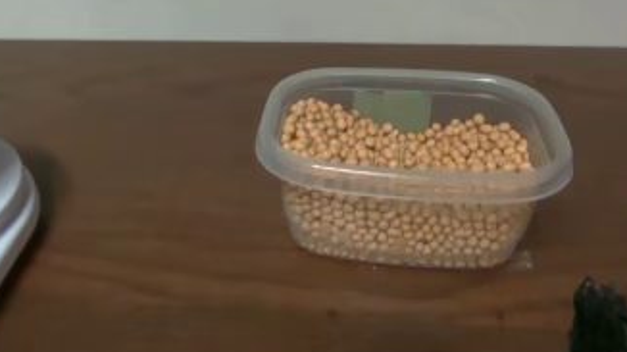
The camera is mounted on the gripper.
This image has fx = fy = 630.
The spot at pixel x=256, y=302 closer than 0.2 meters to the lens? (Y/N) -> N
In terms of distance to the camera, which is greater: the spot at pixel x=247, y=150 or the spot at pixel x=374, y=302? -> spot at pixel x=247, y=150
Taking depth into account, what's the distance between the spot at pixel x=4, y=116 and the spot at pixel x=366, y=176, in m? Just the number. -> 0.344
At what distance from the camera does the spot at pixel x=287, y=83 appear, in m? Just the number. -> 0.373
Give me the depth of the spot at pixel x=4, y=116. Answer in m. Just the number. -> 0.492
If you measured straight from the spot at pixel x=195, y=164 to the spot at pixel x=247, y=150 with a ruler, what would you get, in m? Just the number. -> 0.039
